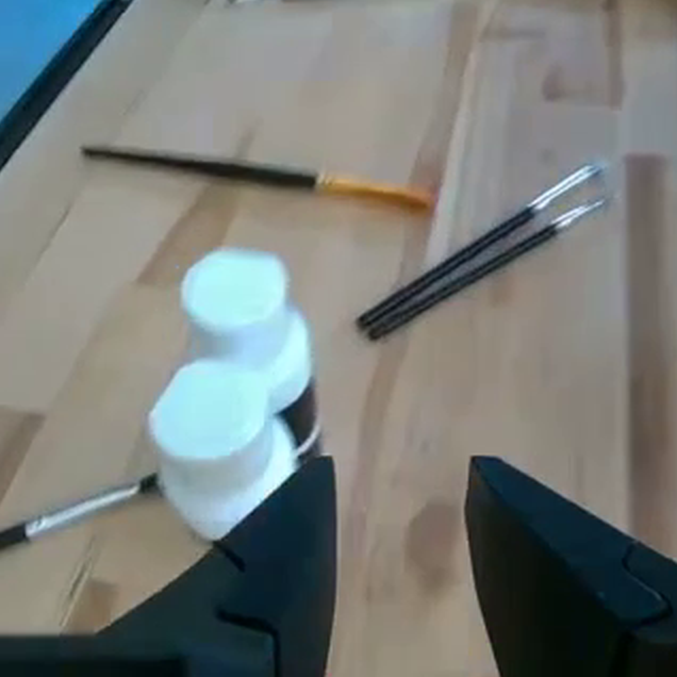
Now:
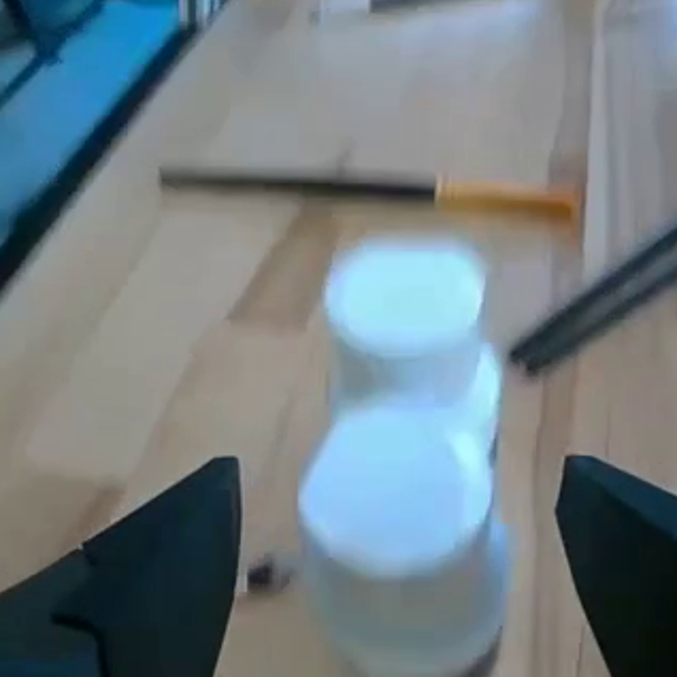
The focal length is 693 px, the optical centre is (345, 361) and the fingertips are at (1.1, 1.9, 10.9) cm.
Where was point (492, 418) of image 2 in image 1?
[302, 376]
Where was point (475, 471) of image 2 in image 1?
[261, 412]
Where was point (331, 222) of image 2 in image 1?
[229, 201]
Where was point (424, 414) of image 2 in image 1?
[237, 374]
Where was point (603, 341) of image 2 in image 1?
[432, 316]
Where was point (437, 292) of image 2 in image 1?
[253, 288]
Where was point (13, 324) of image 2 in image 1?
out of view
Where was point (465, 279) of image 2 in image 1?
[275, 280]
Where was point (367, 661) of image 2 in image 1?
[200, 525]
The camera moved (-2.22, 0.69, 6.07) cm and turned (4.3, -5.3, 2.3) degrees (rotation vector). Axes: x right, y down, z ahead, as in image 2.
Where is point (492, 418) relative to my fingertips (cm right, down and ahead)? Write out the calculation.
Same point in image 1: (302, 376)
Lens distortion: small
With the camera's turn undone = (302, 376) rotated by (-4.3, 5.3, -2.3) degrees = (368, 429)
Shift in x = 368 - 492 = -124 px
Pixels from centre = 368 - 345 = 23 px
Depth = (focal length × move right - pixels from centre × move ahead) / shift = (693 × (-2.22) - 23 × 6.07) / (-124) = (-1538.46 - 139.61) / (-124) = -1678.07 / (-124) = 13.5 cm
Right of the camera = (x - centre x) × depth / focal length = (492 - 345) × 13.5 / 693 = 2.9 cm
Down from the camera = (y - centre y) × depth / focal length = (418 - 361) × 13.5 / 693 = 1.1 cm
Offset = (right, down, depth) - fingertips = (2.9, 1.1, 13.5) - (1.1, 1.9, 10.9) = (1.8, -0.8, 2.6) cm
Between the fingers? no
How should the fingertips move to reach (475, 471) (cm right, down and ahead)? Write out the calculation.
Same point in image 1: (261, 412)
Lens distortion: small
With the camera's turn undone = (261, 412) rotated by (-4.3, 5.3, -2.3) degrees = (328, 466)
Shift in x = 328 - 475 = -147 px
Pixels from centre = 328 - 345 = -17 px
Depth = (focal length × move right - pixels from centre × move ahead) / shift = (693 × (-2.22) - (-17) × 6.07) / (-147) = (-1538.46 - (-103.19)) / (-147) = -1435.27 / (-147) = 9.8 cm
Right of the camera = (x - centre x) × depth / focal length = (475 - 345) × 9.8 / 693 = 1.8 cm
Down from the camera = (y - centre y) × depth / focal length = (471 - 361) × 9.8 / 693 = 1.6 cm
Offset = (right, down, depth) - fingertips = (1.8, 1.6, 9.8) - (1.1, 1.9, 10.9) = (0.7, -0.3, -1.1) cm
Between the fingers? yes
